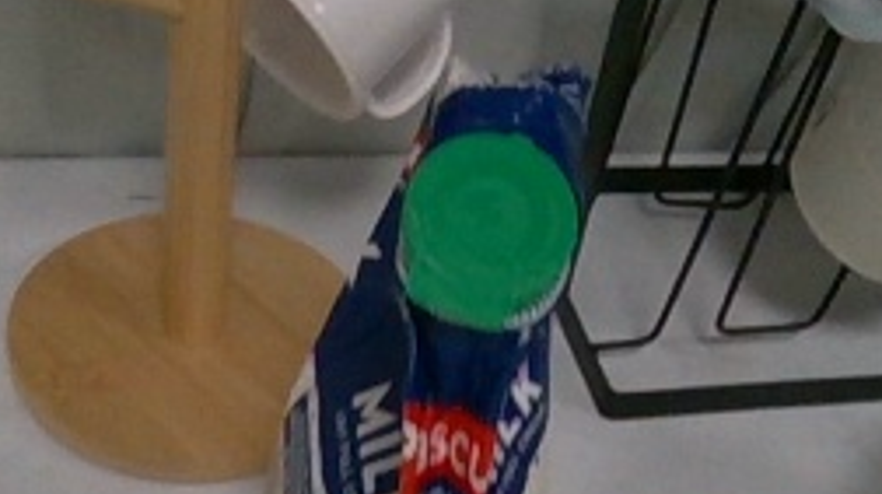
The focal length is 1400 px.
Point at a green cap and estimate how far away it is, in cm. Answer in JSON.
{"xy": [491, 222], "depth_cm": 23.5}
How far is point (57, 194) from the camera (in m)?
0.54
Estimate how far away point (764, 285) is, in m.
0.54
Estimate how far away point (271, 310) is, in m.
0.49
